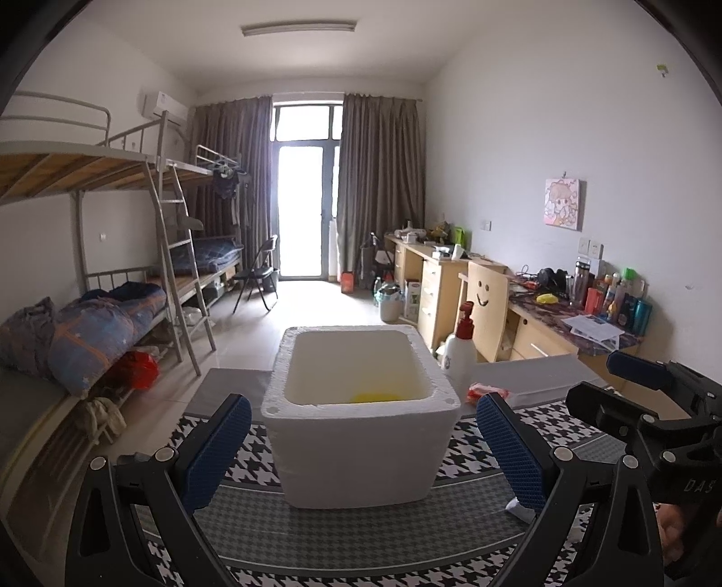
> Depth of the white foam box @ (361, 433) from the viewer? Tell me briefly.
The estimated depth of the white foam box @ (361, 433) from the camera is 0.7 ft.
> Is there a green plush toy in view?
no
